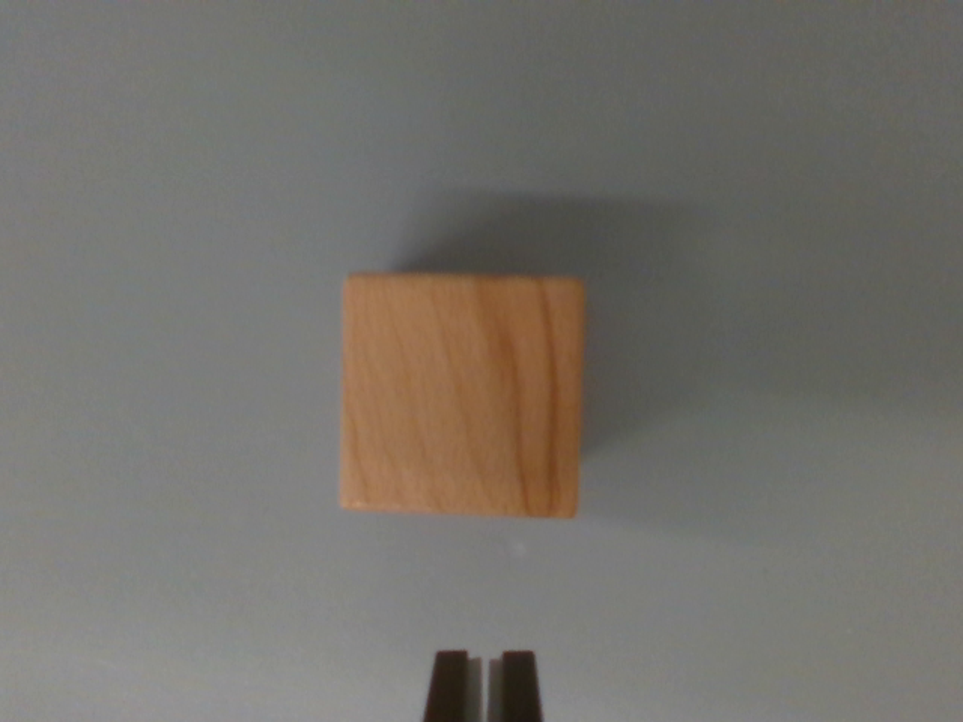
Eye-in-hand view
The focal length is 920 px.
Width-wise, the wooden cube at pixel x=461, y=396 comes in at 4.4 centimetres.
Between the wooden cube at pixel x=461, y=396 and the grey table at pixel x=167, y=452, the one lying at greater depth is the grey table.
